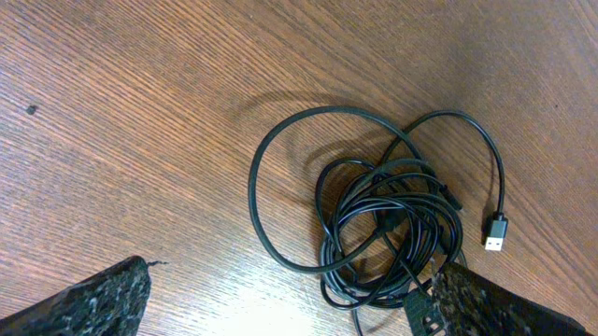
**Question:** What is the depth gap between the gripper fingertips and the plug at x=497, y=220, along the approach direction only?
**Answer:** approx. 134 millimeters

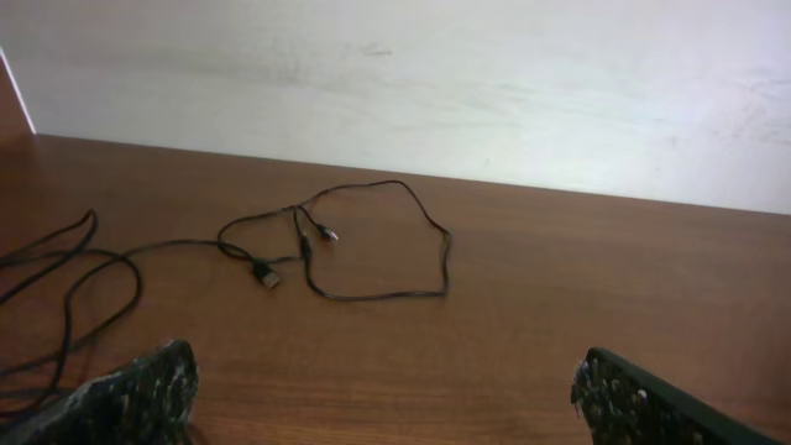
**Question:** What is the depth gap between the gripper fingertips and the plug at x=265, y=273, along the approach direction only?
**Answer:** approx. 252 millimeters

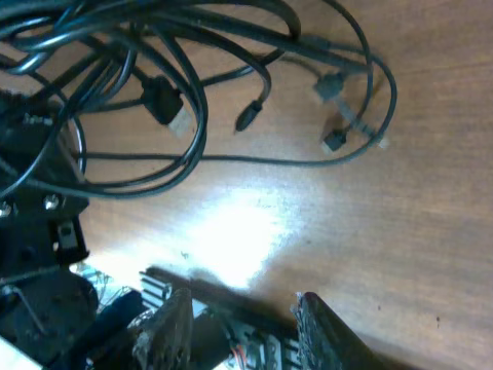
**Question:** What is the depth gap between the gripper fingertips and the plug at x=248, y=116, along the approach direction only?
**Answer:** approx. 282 millimeters

